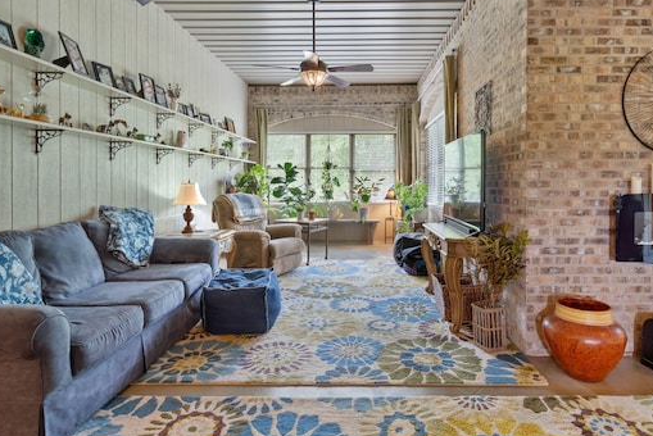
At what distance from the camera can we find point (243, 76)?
780 centimetres

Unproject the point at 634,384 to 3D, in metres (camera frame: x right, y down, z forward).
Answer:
(1.84, 0.99, 2.42)

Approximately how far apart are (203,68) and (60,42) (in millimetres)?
2955

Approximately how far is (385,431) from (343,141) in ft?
23.0

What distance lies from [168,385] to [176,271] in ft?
3.56

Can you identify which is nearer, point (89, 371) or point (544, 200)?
point (89, 371)

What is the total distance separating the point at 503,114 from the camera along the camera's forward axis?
130 inches

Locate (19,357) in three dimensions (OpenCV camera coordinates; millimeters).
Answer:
(-1270, 578, 1862)

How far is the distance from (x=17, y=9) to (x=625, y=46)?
4.08m

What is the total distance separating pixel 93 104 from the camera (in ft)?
12.1

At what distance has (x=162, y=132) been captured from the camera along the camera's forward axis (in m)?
4.97

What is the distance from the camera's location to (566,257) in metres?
2.83

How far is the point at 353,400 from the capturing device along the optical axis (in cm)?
232

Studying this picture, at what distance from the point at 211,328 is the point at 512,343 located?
2.29 metres

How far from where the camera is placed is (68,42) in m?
3.35

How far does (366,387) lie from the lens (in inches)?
97.0

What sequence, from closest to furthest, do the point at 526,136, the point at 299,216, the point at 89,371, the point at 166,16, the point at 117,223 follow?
the point at 89,371
the point at 526,136
the point at 117,223
the point at 166,16
the point at 299,216

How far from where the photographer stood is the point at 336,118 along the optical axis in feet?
27.7

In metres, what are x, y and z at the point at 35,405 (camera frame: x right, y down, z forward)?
(-1.22, 0.79, 1.88)

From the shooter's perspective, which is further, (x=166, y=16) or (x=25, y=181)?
(x=166, y=16)

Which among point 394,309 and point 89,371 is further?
point 394,309

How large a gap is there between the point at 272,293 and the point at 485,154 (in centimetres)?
210

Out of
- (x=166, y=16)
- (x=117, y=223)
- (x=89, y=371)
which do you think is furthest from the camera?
(x=166, y=16)
